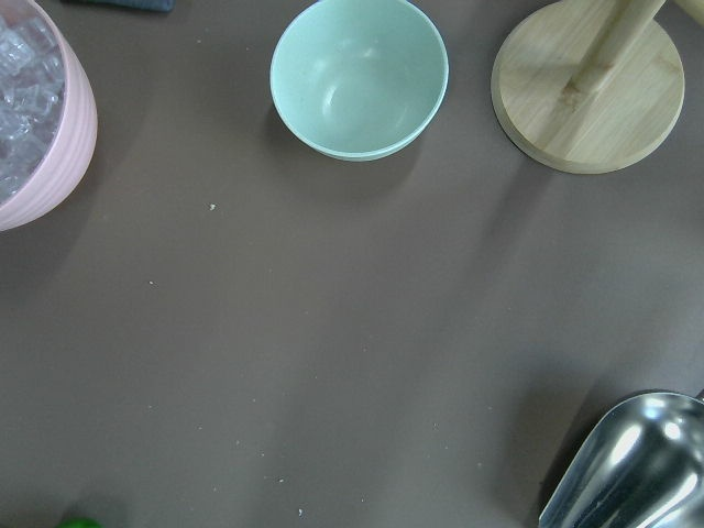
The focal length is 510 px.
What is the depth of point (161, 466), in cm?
40.8
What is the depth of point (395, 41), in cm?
40.9
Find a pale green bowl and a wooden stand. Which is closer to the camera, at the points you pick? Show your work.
Pale green bowl: at (360, 68), depth ≈ 43.1 cm
Wooden stand: at (587, 77), depth ≈ 38.8 cm
Depths: 38.8 < 43.1
Closer to the camera: wooden stand
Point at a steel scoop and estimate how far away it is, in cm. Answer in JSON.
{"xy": [634, 475], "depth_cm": 35.8}
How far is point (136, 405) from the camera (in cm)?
41.7
